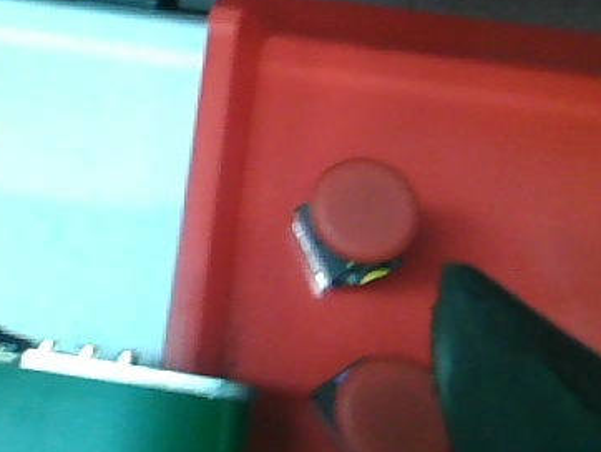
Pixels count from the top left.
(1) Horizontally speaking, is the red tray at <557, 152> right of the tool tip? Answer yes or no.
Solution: Yes.
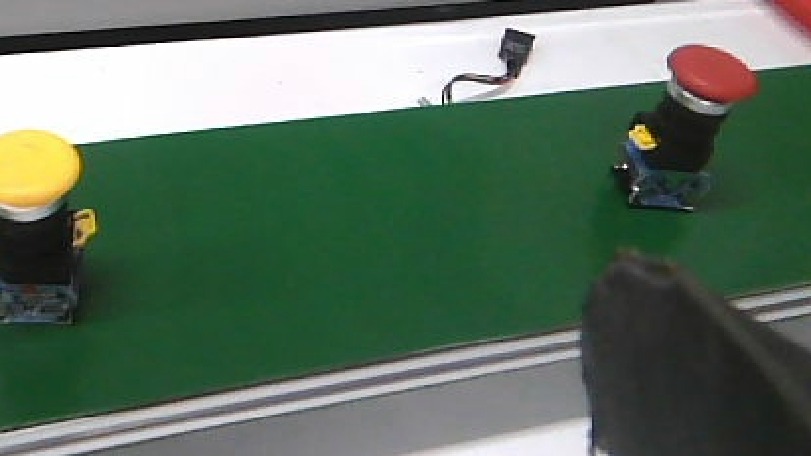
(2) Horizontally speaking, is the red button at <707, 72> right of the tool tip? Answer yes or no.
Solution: Yes.
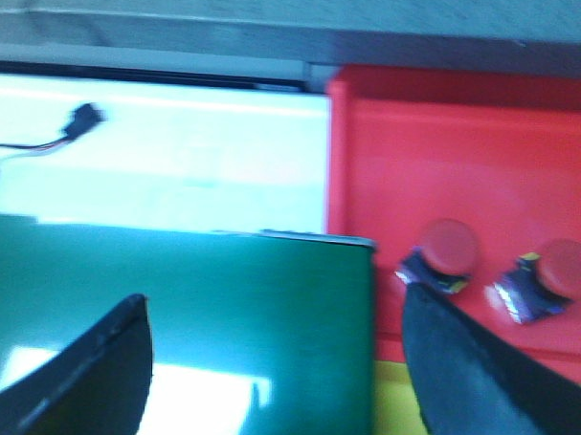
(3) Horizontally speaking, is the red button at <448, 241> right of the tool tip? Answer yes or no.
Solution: Yes.
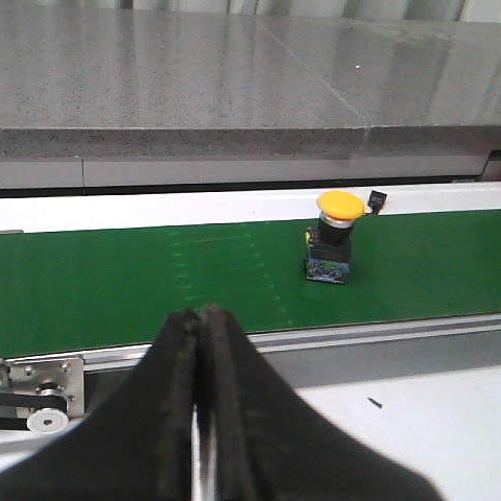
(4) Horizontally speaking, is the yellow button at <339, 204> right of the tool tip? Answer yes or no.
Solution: Yes.
